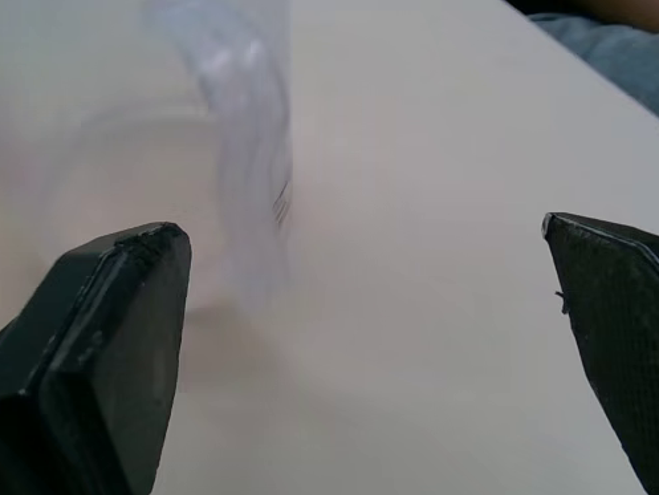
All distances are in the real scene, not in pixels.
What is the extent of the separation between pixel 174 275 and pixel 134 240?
0.011m

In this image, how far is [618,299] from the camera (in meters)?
0.075

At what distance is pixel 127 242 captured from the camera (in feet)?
0.250

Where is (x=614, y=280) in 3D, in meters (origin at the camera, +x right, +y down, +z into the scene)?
(0.043, 0.005, 0.076)

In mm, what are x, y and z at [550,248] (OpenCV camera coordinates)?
(42, 0, 98)

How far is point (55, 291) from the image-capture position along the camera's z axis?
0.211 feet

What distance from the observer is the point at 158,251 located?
80 mm

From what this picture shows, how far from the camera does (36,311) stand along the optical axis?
0.062m

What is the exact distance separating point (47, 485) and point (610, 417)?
0.256 feet

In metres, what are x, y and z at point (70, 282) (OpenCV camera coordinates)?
(-0.033, 0.004, 0.066)

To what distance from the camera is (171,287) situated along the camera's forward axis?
8.5cm

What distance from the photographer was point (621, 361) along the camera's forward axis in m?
0.075

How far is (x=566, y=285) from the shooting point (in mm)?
93

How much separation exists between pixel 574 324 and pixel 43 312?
3.23 inches

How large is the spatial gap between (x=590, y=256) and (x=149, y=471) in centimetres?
7.4

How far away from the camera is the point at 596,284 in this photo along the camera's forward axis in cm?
8.2
